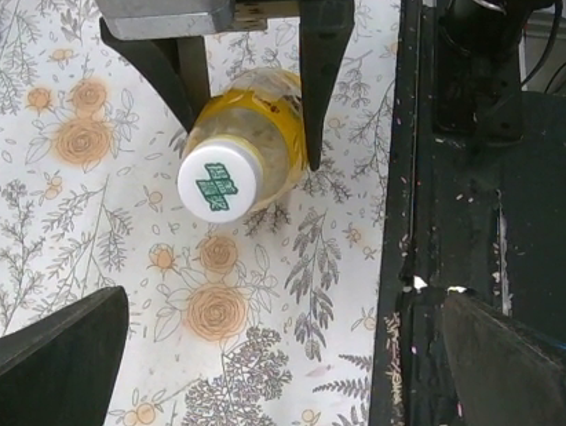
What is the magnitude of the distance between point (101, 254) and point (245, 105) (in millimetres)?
189

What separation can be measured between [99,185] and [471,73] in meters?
0.30

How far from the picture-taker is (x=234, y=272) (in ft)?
1.23

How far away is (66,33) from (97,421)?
41.5 cm

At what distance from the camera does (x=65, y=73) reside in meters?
0.45

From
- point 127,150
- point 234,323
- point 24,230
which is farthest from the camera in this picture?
point 127,150

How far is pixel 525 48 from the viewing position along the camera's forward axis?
1.521ft

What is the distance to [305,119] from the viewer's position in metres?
0.28

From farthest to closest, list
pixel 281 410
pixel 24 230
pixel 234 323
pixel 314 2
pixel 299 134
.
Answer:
pixel 24 230
pixel 234 323
pixel 281 410
pixel 299 134
pixel 314 2

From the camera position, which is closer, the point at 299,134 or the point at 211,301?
the point at 299,134

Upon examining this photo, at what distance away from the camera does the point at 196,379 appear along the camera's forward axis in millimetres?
344

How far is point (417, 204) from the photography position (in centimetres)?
40.4

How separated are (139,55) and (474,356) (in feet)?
0.62

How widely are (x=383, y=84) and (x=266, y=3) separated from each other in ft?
0.80

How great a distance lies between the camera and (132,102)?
0.43 meters

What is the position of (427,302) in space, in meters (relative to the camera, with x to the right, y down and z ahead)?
(0.100, 0.062, 0.371)

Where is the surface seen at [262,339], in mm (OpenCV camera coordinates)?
(-14, 84, 355)

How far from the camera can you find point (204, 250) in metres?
0.38

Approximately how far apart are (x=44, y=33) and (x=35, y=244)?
193mm

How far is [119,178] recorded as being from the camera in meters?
0.41

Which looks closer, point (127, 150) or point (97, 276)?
point (97, 276)

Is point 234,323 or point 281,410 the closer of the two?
point 281,410

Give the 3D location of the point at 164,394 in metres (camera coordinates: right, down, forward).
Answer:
(-0.075, 0.116, 0.339)
